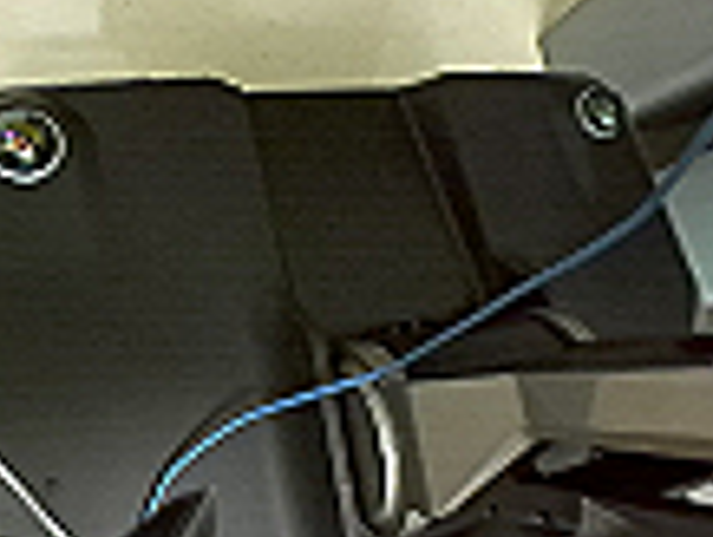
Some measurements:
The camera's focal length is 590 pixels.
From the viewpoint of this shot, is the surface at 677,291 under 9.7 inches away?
No
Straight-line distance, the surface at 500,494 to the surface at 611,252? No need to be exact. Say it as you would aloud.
Thirteen inches
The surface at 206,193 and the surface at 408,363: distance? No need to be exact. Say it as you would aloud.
Eight inches
